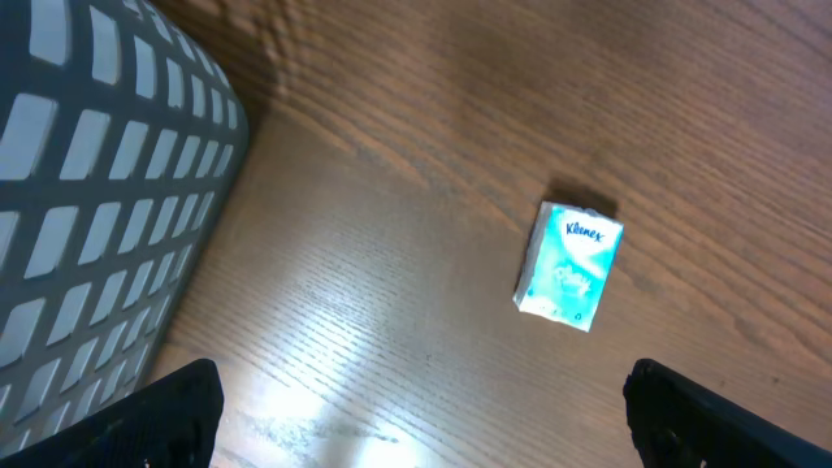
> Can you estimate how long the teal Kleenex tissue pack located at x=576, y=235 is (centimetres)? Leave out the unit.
7.5
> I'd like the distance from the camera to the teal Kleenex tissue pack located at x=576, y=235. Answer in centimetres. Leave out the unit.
27.2
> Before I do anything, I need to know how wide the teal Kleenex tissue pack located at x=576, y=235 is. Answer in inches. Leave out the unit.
2.1
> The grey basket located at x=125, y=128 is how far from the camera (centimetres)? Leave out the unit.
15.4
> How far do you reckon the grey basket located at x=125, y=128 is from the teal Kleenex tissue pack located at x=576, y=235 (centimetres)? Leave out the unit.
24.4
